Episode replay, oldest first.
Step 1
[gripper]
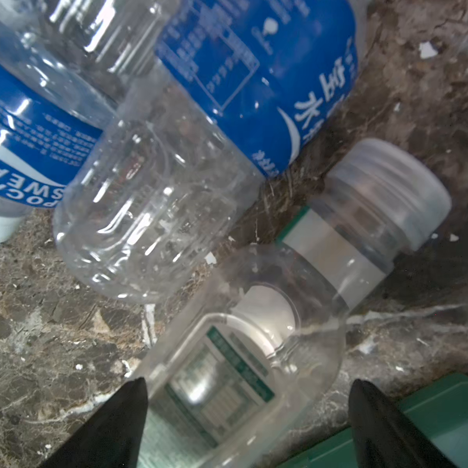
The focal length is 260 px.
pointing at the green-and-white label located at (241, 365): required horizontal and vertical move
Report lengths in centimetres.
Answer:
left: 0.1, up: 1.6
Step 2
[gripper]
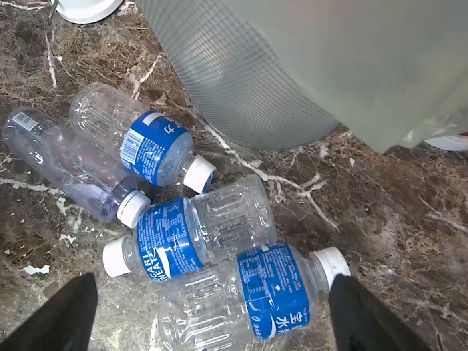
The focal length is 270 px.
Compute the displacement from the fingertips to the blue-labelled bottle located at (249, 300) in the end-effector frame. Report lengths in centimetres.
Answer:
right: 3.2, down: 11.5, forward: 7.3
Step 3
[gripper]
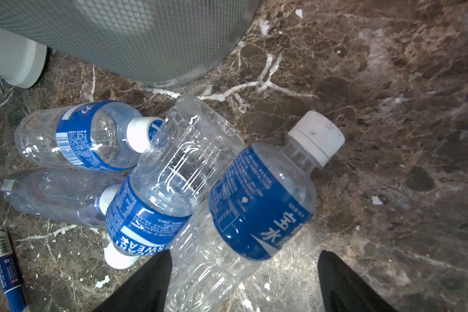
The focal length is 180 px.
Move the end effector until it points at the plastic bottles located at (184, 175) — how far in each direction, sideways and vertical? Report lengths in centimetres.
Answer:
left: 3.9, up: 2.3
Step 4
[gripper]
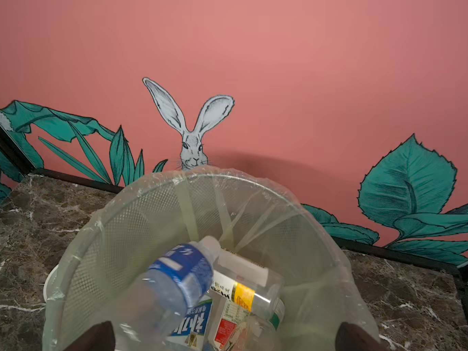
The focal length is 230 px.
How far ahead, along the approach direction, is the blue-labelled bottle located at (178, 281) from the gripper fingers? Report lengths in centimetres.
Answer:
12.8
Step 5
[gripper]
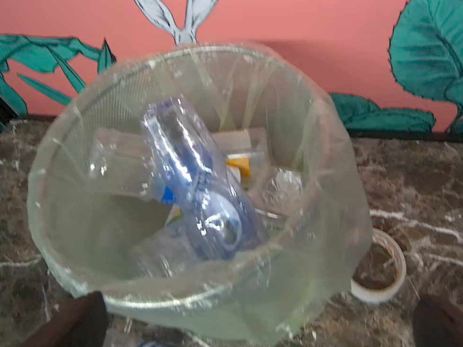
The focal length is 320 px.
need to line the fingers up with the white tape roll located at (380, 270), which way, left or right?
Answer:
right
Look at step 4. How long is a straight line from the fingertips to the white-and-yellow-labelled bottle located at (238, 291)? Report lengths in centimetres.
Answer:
21.7
